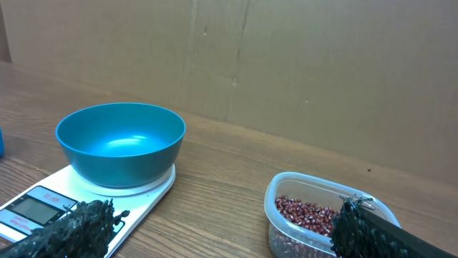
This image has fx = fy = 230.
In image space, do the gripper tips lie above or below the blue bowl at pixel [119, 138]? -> The gripper tips appear below the blue bowl at pixel [119, 138] in the photo.
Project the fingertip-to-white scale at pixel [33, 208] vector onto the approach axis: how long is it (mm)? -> 138 mm.
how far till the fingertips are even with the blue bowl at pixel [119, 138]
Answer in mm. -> Looks like 279 mm.
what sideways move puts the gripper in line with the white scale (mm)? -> It's 234 mm to the left.
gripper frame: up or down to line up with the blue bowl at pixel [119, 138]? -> Move the gripper down.
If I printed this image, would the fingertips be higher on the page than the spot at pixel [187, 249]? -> Yes.
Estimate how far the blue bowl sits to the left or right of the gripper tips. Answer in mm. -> I'd say 185 mm to the left.
